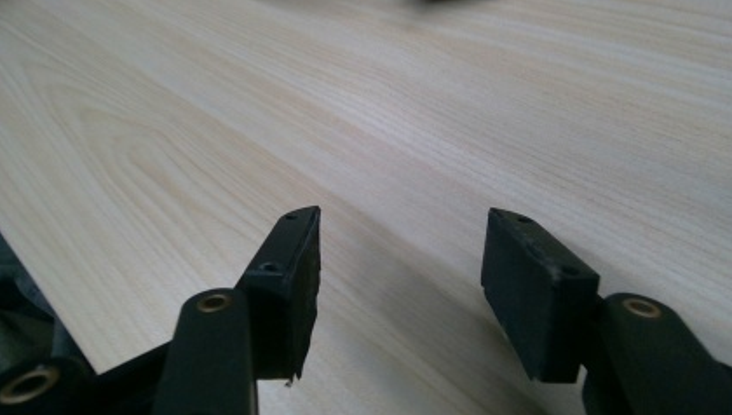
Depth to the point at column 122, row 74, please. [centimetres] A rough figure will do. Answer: 21
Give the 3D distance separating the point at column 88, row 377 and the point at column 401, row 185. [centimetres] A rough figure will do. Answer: 10
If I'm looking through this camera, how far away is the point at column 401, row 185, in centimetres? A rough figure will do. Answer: 14
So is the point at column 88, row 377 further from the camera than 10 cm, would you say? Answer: No.
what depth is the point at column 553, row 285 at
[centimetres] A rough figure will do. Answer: 7
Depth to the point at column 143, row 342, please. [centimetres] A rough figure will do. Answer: 14
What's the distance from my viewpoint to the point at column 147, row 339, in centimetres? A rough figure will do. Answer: 14
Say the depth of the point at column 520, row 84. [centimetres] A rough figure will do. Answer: 14
